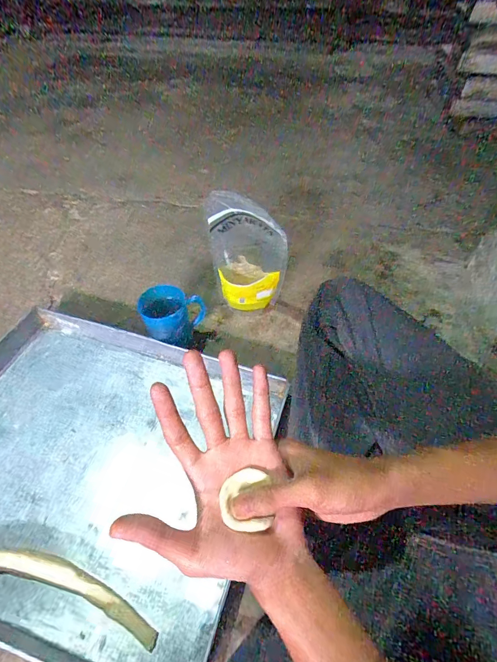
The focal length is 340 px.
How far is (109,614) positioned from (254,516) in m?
0.317

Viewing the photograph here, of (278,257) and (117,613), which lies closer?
(117,613)

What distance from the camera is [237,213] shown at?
1.854 ft

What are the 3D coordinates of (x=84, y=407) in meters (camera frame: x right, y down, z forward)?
(-0.279, 0.131, 0.583)

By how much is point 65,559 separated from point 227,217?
54.6cm

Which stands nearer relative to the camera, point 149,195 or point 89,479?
point 89,479

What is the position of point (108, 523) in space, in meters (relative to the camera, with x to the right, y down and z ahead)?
(-0.197, 0.271, 0.482)

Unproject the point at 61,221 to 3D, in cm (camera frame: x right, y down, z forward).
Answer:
(-46.6, -27.4, 85.4)

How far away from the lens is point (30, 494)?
0.494 metres

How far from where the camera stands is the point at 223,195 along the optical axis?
0.537 meters

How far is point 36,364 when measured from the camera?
0.621 metres

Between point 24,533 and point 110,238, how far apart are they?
63.8cm

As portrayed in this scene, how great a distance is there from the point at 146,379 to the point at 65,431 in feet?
0.491

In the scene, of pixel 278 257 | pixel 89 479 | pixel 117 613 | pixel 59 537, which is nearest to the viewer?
pixel 117 613

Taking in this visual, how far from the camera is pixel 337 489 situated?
263 millimetres

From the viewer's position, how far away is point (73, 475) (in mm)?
516

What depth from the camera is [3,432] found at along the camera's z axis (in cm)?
54.8

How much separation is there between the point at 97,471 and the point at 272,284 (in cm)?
43.8

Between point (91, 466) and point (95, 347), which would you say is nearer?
point (91, 466)

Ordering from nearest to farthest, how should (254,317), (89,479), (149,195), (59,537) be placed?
1. (59,537)
2. (89,479)
3. (254,317)
4. (149,195)

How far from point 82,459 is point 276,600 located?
0.398 m

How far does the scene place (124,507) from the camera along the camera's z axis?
502mm

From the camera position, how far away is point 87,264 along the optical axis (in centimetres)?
78.7
